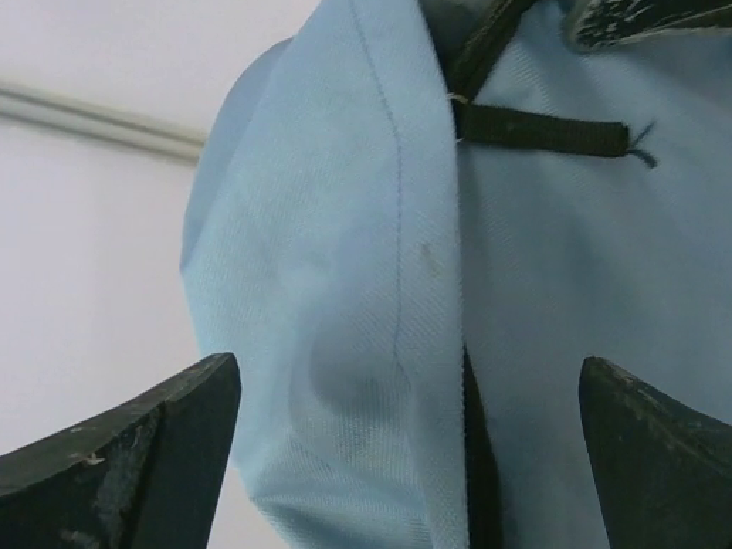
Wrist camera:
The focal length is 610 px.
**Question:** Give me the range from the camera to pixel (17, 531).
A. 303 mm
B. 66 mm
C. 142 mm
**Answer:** B

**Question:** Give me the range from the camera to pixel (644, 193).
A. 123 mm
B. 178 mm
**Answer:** B

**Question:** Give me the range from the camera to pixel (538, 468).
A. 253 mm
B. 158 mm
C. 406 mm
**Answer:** B

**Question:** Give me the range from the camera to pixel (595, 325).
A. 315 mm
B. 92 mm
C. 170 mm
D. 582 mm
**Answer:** C

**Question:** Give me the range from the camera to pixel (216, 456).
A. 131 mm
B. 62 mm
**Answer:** A

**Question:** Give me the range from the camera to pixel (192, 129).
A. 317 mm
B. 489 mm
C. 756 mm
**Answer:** C

